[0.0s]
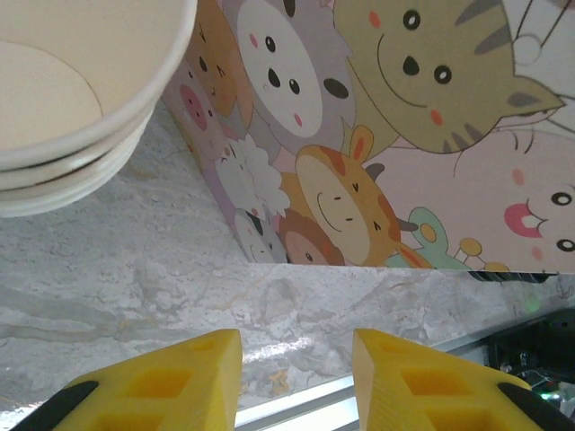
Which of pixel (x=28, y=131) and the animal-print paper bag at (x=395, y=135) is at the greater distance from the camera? Pixel (x=28, y=131)
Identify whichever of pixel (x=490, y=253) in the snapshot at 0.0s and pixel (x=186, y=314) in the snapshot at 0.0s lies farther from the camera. Pixel (x=186, y=314) in the snapshot at 0.0s
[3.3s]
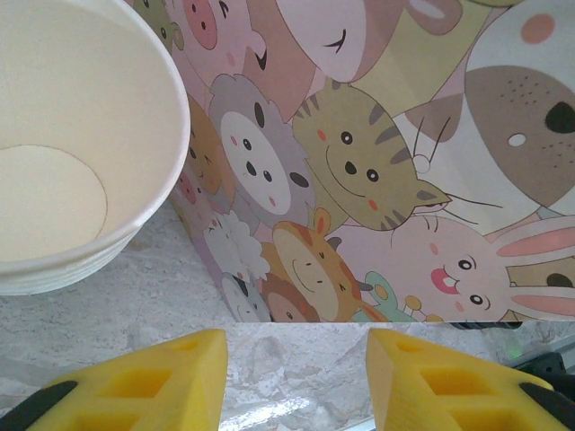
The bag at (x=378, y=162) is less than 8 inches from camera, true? Yes
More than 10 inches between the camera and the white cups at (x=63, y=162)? No
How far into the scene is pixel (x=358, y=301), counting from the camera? About 6 inches
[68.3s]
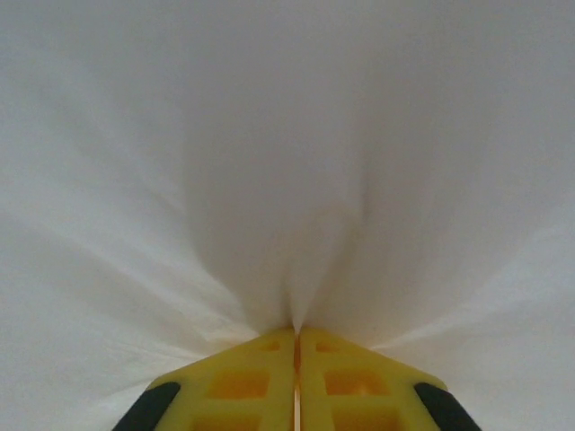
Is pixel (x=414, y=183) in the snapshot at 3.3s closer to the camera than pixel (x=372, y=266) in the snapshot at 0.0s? Yes
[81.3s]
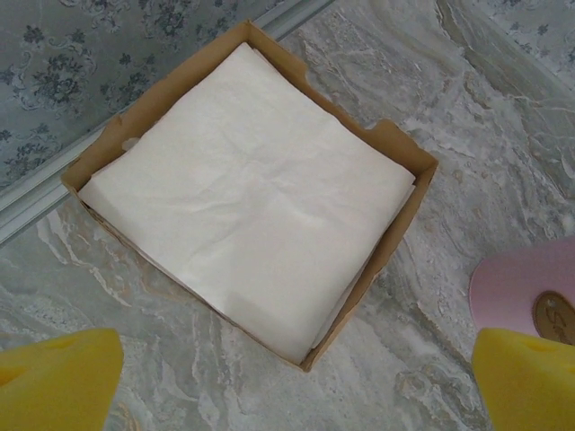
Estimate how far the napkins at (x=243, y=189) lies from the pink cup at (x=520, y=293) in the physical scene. About 9 inches
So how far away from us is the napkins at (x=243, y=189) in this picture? About 11 inches
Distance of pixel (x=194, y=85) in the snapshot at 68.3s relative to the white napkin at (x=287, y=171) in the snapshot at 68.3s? About 1 inch
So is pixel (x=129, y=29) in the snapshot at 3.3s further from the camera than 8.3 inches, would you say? No
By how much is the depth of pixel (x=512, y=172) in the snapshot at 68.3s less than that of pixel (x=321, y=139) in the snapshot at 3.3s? 2 inches
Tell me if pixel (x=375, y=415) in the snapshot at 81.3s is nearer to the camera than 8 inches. No
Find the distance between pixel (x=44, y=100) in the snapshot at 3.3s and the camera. About 6 inches
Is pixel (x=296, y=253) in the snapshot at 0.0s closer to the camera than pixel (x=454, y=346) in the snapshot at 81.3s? Yes
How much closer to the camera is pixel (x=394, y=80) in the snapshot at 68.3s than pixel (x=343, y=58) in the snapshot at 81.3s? 13 inches
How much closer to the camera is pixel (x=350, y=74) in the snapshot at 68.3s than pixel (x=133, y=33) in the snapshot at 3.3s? 2 inches
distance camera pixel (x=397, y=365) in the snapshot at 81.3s About 12 inches
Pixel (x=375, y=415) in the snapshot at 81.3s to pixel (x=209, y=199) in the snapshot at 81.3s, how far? About 9 inches
